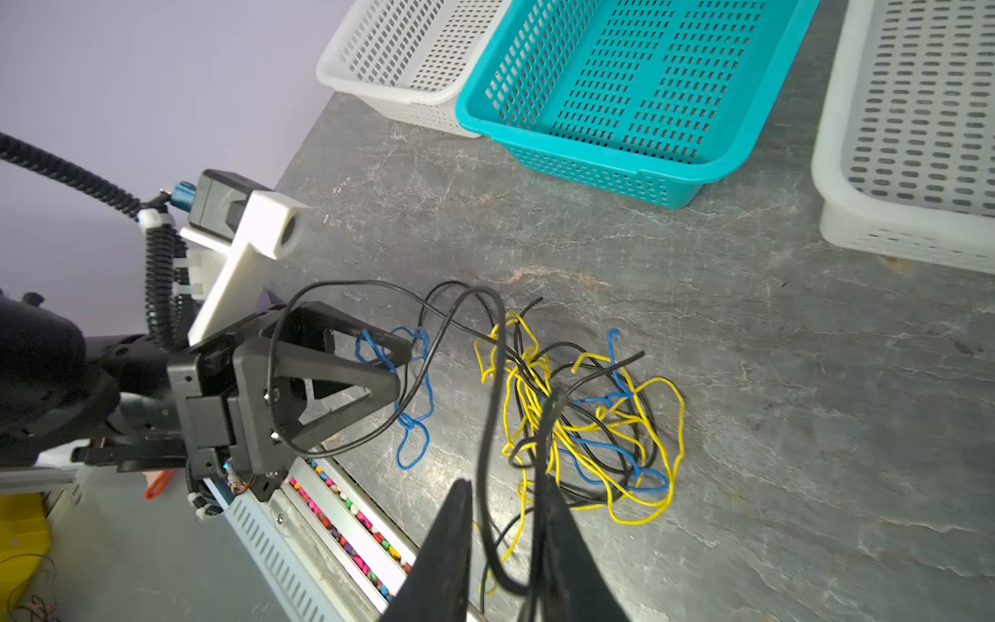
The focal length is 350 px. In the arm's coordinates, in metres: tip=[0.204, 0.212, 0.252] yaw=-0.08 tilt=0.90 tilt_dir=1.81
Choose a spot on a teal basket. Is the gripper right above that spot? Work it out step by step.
Teal basket: pixel (623, 94)
Where the gripper would land: (598, 459)
Gap right in the picture: about 0.065 m
Gap up in the picture: about 0.364 m
Picture right, in the arm's axes = (cos(yaw), sin(yaw)) = (cos(-0.08), sin(-0.08)) = (0.997, -0.080)
Picture up, in the arm's axes = (-sin(yaw), cos(yaw)) = (0.080, 0.997)
Move = gap right * picture right + gap up * picture up = 0.065 * (0.997, -0.080) + 0.364 * (0.080, 0.997) = (0.094, 0.358) m
Target = tip + move = (0.204, 0.212) + (0.094, 0.358) = (0.298, 0.570) m
Length of the move = sqrt(0.094^2 + 0.358^2) = 0.370 m
Lined up (within 0.02 m)? 0.370 >= 0.02, so no
